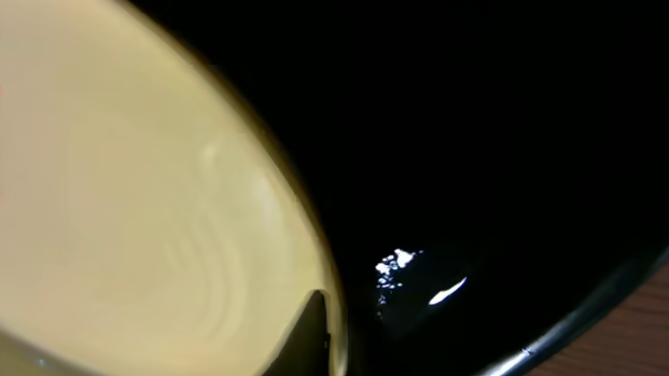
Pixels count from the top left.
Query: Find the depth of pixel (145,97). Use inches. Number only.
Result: 3
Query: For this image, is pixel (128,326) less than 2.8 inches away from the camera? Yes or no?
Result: no
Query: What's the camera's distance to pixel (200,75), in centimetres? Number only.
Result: 8
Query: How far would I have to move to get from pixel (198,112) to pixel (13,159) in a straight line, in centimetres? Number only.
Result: 7
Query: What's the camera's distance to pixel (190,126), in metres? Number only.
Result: 0.09
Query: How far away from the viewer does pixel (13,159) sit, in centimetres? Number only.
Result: 10
